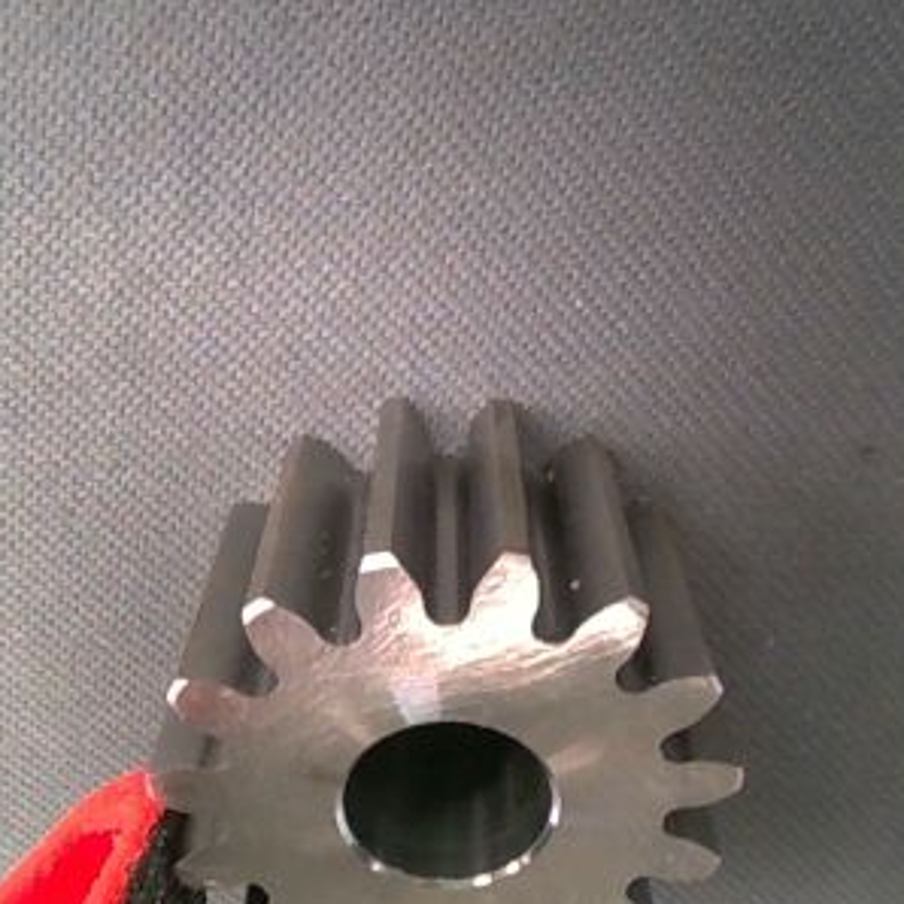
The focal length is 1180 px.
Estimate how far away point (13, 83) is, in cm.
8.3
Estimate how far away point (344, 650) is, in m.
0.073
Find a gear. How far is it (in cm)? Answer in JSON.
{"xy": [441, 687], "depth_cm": 7.5}
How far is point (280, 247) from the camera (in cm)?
9.0
